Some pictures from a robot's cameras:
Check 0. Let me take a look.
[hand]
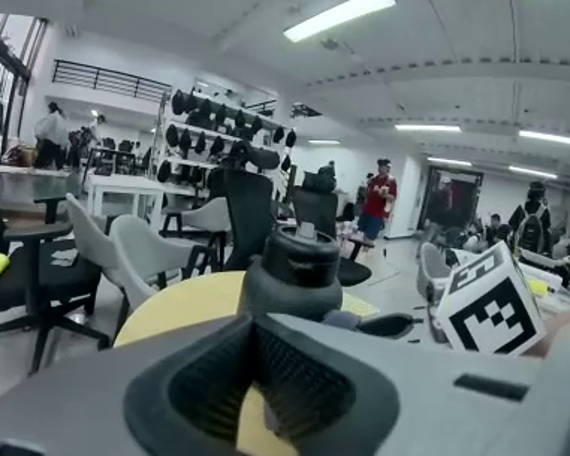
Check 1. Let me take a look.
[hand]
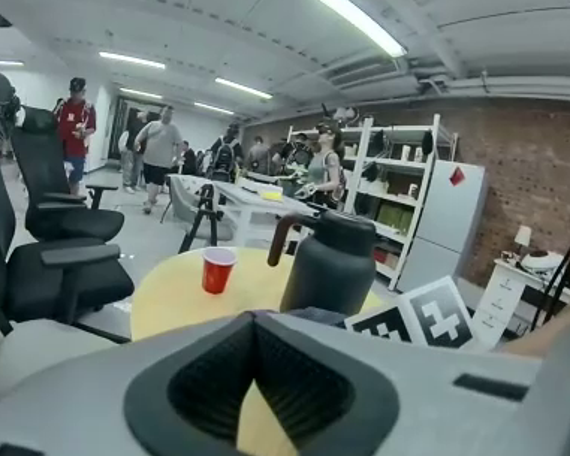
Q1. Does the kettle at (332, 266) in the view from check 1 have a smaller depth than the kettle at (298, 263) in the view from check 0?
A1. No.

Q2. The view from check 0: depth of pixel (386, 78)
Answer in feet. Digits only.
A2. 9.7

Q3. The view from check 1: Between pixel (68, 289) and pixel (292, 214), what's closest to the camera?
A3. pixel (292, 214)

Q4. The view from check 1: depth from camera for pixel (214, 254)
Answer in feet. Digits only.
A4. 1.4

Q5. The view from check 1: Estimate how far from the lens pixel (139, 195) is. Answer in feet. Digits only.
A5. 12.8

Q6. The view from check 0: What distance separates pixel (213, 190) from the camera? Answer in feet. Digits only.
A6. 8.2

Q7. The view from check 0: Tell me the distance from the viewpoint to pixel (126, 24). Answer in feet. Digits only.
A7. 6.2

